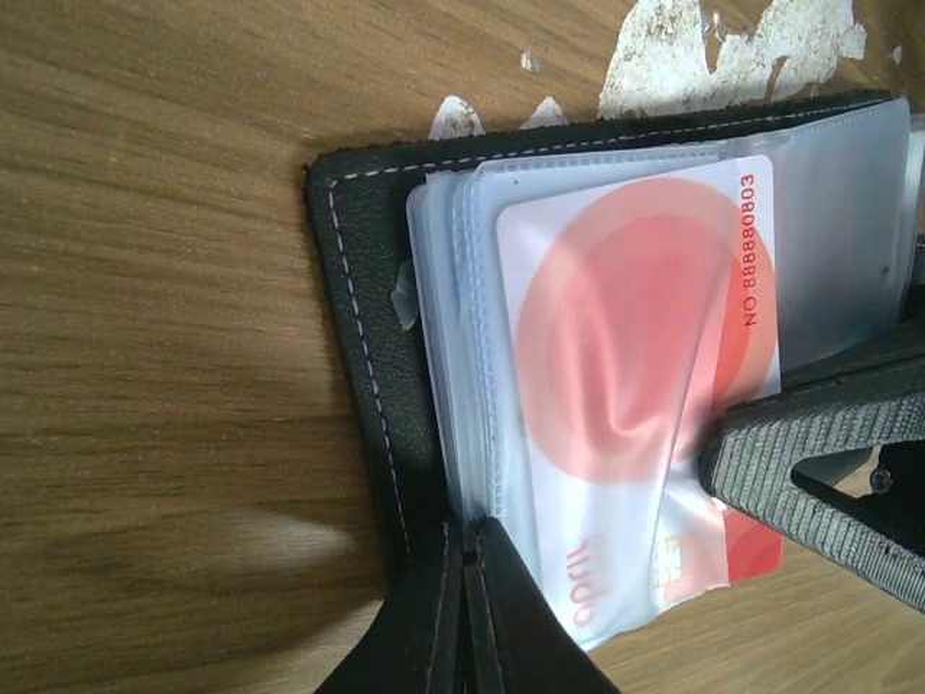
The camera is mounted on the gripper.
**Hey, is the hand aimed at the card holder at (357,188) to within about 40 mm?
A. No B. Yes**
A

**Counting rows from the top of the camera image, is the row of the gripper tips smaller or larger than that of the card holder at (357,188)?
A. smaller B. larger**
B

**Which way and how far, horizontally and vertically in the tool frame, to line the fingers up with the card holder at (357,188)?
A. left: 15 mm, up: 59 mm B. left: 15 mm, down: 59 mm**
A

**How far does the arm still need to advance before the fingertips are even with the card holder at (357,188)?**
8 mm

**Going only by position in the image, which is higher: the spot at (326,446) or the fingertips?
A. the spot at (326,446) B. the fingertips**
A

